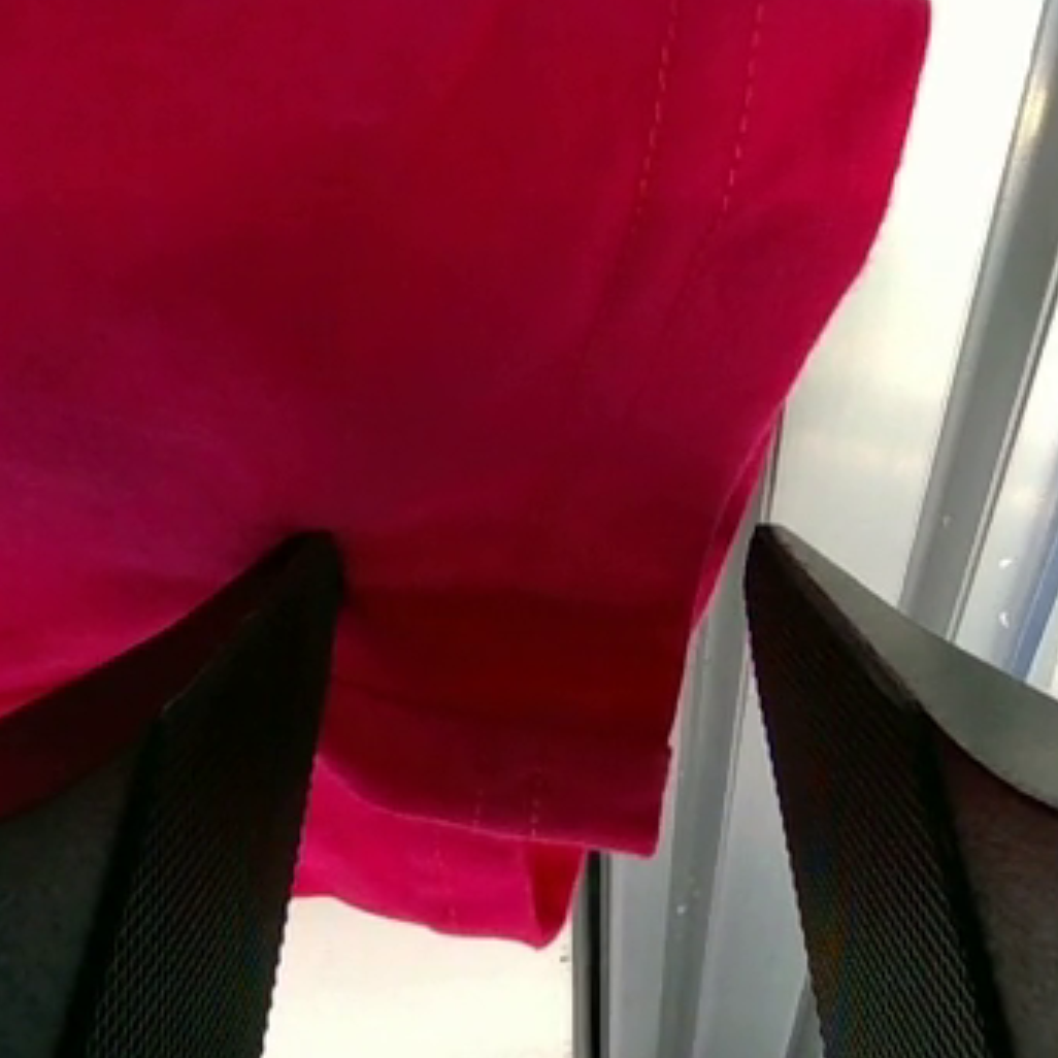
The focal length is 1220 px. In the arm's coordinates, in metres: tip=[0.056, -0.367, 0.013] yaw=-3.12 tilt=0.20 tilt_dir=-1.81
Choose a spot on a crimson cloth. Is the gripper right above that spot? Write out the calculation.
Crimson cloth: pixel (54, 242)
Where the gripper would land: (535, 551)
Gap right in the image ≈ -0.043 m
Gap up in the image ≈ 0.050 m
Image right, in the arm's axes = (cos(yaw), sin(yaw)) = (cos(-3.12), sin(-3.12)) = (-1.000, -0.022)
Image up, in the arm's axes = (-sin(yaw), cos(yaw)) = (0.022, -1.000)
Move = gap right × image right + gap up × image up = -0.043 × (-1.000, -0.022) + 0.050 × (0.022, -1.000) = (0.044, -0.049) m
Target = tip + move = (0.056, -0.367) + (0.044, -0.049) = (0.100, -0.416) m
Length of the move = √(0.044² + (-0.049)²) = 0.066 m
Lined up (within 0.02 m)? 0.066 ≥ 0.02, so no
